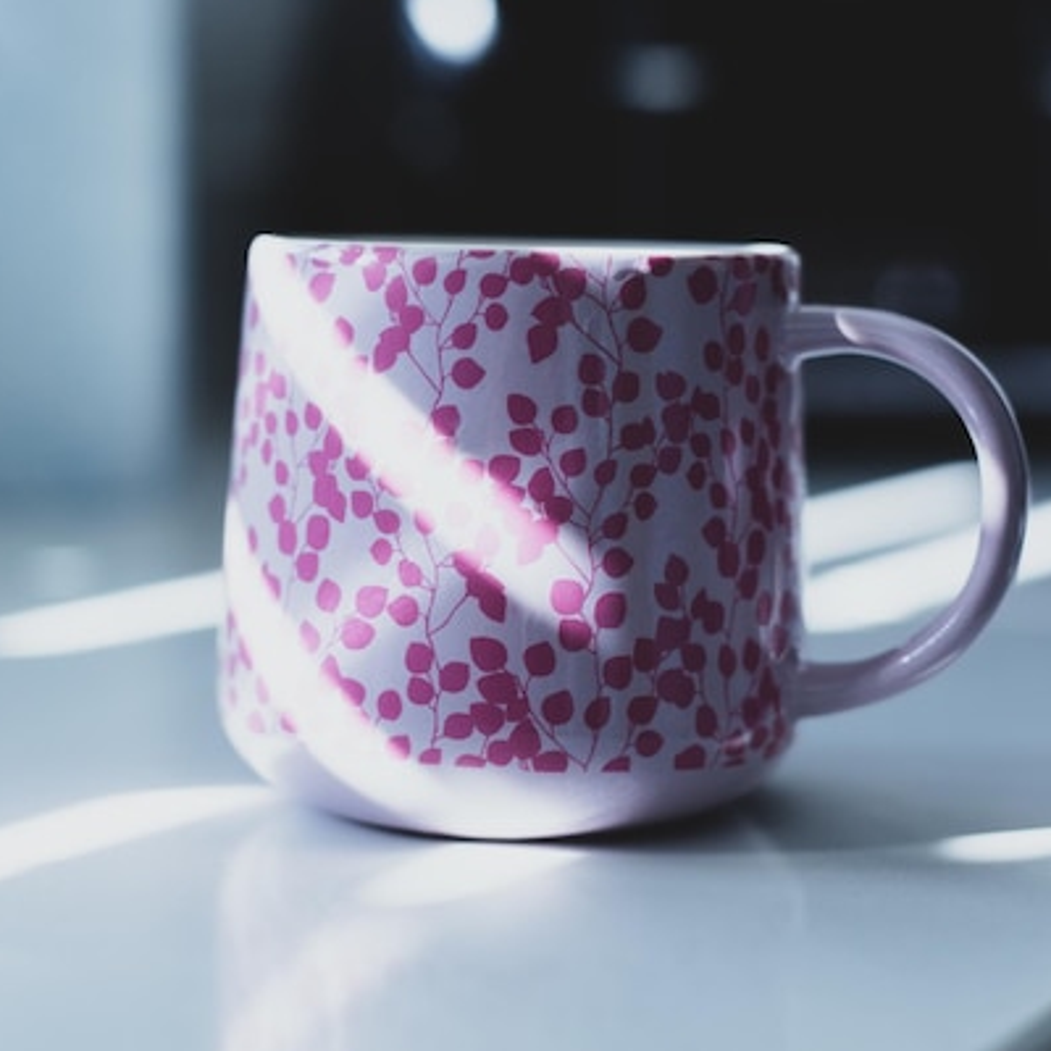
Q: What's the depth to the ceramic mug near [550, 529]?
A: 0.766 m
B: 1.855 m
C: 0.492 m
D: 1.192 m
A: C: 0.492 m
Q: How wide should I open the fingers to get around the ceramic mug near [550, 529]?
A: 0.066 m
B: 0.213 m
C: 0.384 m
D: 0.118 m
A: D: 0.118 m
Q: Does the mug handle measure less than 0.072 m from side to side?
A: No
B: Yes
A: B: Yes
Q: The mug handle is how far from the camera?
A: 0.330 m
B: 0.514 m
A: B: 0.514 m
